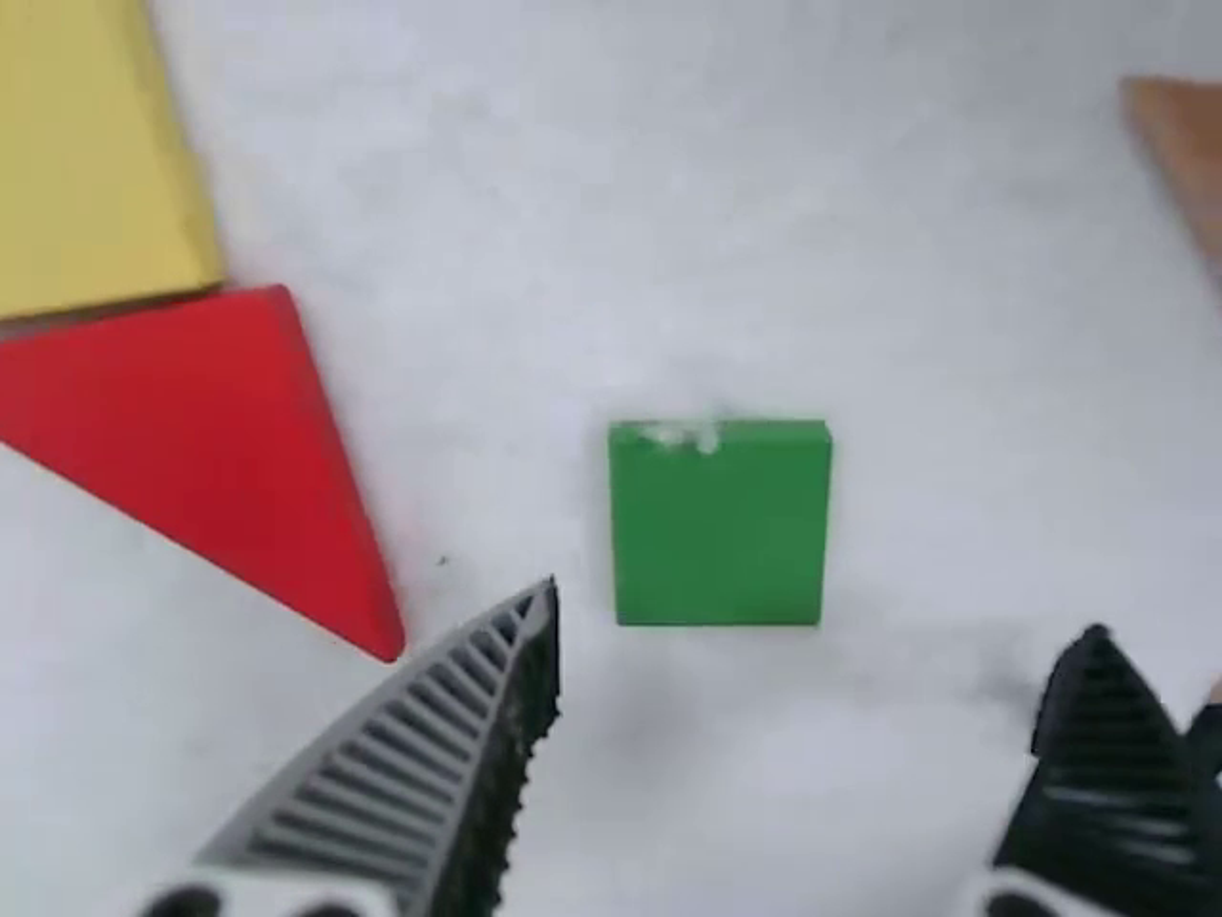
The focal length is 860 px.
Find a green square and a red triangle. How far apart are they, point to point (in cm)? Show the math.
Green square: pixel (720, 522), depth ~ 13.9 cm
Red triangle: pixel (212, 449), depth ~ 14.2 cm
Offset in the image plane ~ 8.4 cm
Depth offset = 14.2 - 13.9 = 0.3 cm
Total distance = sqrt(offset in the image plane**2 + depth offset**2) = sqrt(8.4**2 + 0.3**2) = 8.4 cm
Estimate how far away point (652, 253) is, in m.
0.134
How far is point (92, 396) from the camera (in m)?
0.140
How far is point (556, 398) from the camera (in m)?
0.145
